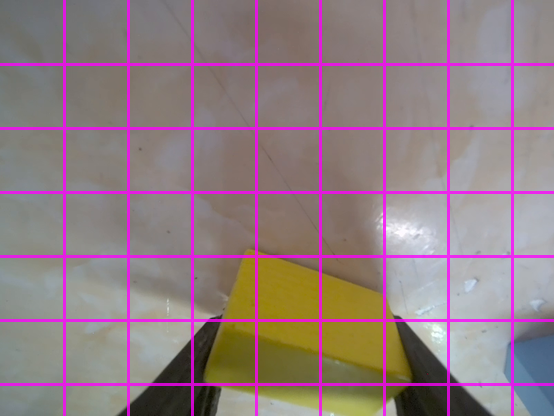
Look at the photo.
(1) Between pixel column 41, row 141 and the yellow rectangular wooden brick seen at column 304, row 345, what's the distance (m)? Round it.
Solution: 0.09
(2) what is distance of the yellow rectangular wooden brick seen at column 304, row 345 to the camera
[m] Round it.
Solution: 0.07
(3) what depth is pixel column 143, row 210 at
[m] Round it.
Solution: 0.08
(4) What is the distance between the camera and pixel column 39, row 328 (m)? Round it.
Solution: 0.12
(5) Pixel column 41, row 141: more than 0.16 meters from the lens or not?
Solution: Nope.
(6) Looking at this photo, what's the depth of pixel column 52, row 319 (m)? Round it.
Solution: 0.11
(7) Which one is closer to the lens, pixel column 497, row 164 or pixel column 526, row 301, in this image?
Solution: pixel column 497, row 164
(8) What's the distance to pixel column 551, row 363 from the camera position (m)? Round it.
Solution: 0.09
